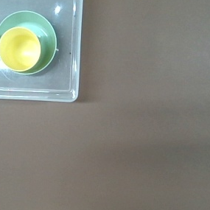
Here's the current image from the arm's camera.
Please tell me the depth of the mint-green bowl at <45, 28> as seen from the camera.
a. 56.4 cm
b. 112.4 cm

a

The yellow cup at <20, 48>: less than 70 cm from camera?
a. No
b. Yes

b

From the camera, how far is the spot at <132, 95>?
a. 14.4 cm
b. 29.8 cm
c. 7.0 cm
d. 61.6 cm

d

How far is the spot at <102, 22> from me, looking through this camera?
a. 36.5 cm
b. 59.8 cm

b

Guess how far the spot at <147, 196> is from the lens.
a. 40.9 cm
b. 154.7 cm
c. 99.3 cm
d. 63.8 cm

d

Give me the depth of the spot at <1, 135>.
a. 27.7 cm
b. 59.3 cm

b

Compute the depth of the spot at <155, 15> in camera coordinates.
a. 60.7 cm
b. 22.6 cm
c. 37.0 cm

a

